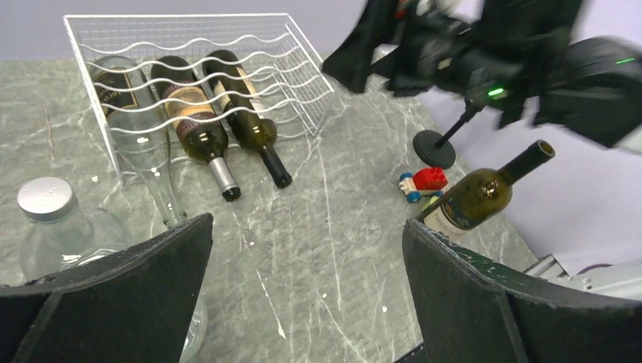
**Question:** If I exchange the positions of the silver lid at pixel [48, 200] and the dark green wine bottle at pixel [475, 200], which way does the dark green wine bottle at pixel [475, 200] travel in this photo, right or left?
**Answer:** left

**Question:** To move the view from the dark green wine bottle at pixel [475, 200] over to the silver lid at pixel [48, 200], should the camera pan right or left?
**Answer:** left

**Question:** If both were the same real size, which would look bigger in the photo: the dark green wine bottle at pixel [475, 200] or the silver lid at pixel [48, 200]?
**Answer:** the silver lid

